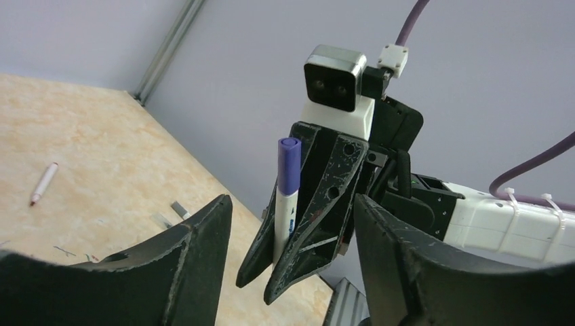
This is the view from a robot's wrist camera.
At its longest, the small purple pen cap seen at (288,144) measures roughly 3.2 cm.
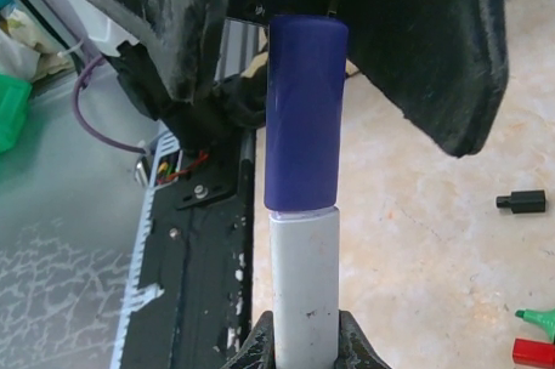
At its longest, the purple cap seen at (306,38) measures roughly 3.0 cm.
